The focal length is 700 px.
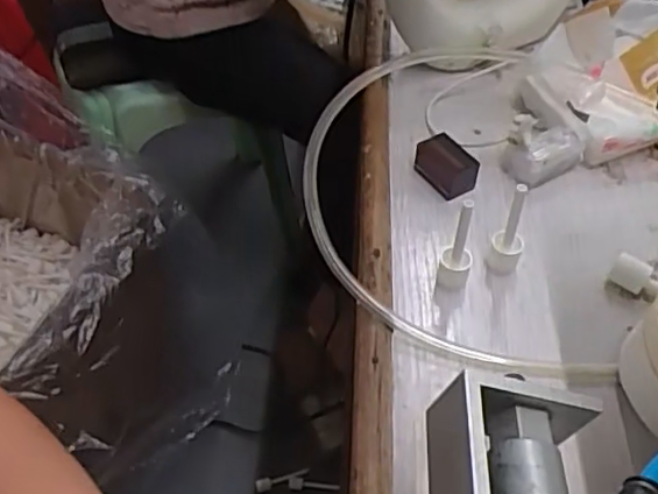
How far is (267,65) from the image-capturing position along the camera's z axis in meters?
0.96

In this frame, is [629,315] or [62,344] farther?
[62,344]

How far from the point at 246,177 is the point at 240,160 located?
0.05 meters

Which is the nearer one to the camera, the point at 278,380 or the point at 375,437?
the point at 375,437

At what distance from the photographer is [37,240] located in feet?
3.49

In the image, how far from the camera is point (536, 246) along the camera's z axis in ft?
1.43

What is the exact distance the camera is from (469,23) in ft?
1.81

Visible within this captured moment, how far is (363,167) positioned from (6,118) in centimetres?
68.8

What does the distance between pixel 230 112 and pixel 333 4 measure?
0.21 m

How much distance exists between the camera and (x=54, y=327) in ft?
2.27

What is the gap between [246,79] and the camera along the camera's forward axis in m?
0.97

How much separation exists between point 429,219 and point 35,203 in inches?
27.54

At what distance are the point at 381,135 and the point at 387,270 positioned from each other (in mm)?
125

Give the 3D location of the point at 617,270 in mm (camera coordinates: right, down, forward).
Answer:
(169, 14, 409)

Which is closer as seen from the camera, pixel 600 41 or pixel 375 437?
pixel 375 437

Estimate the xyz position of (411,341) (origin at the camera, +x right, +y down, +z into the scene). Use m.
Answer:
(0.046, 0.053, 0.391)

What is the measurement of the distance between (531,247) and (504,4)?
225 millimetres

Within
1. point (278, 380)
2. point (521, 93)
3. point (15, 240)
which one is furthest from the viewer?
point (278, 380)

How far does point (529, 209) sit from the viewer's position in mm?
455

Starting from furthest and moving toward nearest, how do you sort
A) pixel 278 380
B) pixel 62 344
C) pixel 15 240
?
pixel 278 380 > pixel 15 240 > pixel 62 344

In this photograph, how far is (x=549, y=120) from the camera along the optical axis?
19.91 inches

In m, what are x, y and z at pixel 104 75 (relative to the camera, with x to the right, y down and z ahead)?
(-0.334, -0.255, 1.051)

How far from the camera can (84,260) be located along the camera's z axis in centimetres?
73.6
